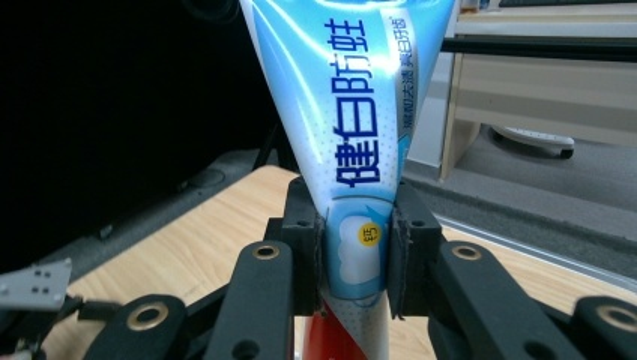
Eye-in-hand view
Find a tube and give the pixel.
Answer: (358,150)
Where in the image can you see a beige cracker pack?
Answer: No beige cracker pack visible
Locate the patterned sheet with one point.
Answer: No patterned sheet visible
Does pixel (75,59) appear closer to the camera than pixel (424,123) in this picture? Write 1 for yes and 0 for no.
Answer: 1
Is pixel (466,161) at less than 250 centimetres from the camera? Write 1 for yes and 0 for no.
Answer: 1
